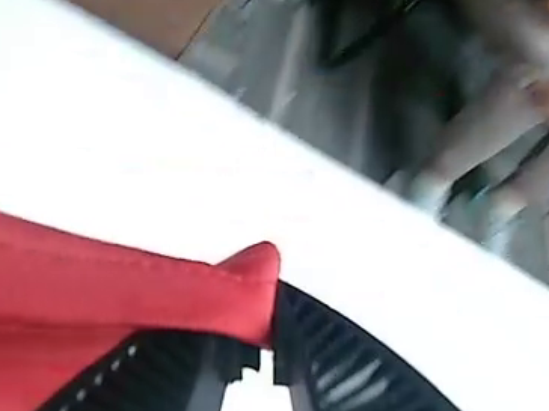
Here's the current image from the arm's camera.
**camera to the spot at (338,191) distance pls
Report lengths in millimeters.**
522

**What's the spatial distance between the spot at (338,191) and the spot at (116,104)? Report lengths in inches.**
7.0

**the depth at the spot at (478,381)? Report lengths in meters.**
0.513

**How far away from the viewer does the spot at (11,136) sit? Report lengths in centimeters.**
40.9

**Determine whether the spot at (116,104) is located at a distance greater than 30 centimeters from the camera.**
yes

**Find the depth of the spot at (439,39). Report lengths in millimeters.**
2065

